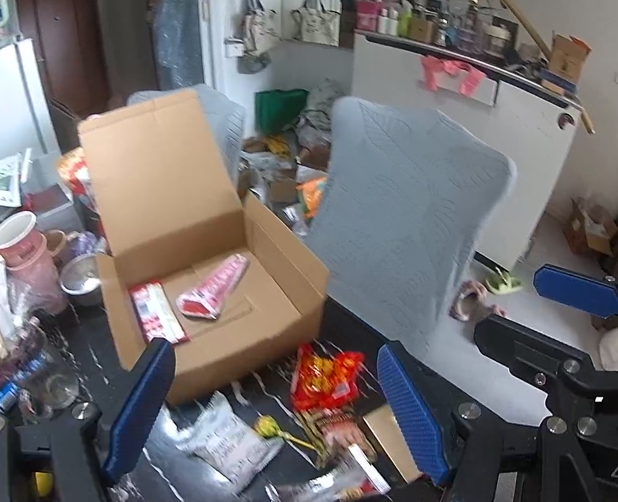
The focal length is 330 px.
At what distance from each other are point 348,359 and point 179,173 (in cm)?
38.7

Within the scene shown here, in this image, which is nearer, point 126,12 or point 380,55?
point 380,55

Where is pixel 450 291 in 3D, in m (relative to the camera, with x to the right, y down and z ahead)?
(0.323, 0.091, 0.708)

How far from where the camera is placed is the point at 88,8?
7.276 feet

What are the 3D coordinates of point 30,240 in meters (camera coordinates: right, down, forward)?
(-0.404, -0.016, 0.362)

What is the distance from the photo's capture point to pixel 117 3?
2.120 m

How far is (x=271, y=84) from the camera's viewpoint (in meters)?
2.148

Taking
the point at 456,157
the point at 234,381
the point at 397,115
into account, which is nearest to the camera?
the point at 234,381

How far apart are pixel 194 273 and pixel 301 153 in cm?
164.2

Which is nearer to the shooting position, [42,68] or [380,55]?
[380,55]

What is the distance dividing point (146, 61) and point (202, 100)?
2.360m

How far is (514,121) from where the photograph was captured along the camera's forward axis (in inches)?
46.47

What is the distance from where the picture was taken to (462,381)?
1173 mm

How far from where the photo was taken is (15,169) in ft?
1.820

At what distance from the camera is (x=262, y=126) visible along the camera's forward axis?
2.237 m

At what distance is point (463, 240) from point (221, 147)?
549mm

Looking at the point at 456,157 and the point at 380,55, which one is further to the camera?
the point at 380,55

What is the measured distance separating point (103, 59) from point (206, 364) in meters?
3.909

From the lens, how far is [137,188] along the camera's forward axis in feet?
1.553

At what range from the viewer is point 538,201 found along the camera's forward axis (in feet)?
4.239

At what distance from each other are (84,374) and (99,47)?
149.77 inches

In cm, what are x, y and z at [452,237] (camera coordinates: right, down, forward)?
(31.1, -2.9, 67.5)

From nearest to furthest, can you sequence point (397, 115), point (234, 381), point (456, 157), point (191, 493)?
point (191, 493), point (234, 381), point (456, 157), point (397, 115)
